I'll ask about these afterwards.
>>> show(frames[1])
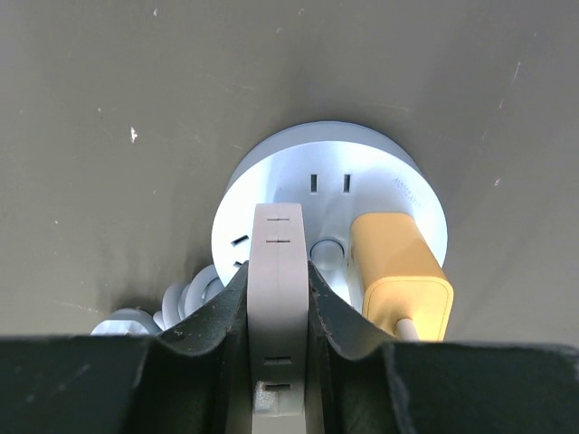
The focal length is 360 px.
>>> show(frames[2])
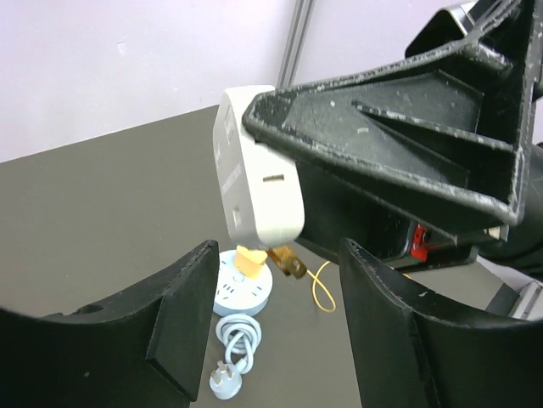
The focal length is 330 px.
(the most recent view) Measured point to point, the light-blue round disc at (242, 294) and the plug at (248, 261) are 4.7 centimetres apart.
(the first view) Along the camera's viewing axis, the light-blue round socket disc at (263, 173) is 13.6 centimetres out.
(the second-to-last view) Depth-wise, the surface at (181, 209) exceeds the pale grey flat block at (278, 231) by 6.5 centimetres.
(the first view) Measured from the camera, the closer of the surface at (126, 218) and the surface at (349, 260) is the surface at (349, 260).
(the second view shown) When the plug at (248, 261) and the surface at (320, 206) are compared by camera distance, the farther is the plug at (248, 261).
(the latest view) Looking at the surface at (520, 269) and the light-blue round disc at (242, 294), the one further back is the light-blue round disc at (242, 294).
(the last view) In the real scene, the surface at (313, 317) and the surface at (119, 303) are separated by 45.4 centimetres, point to point.
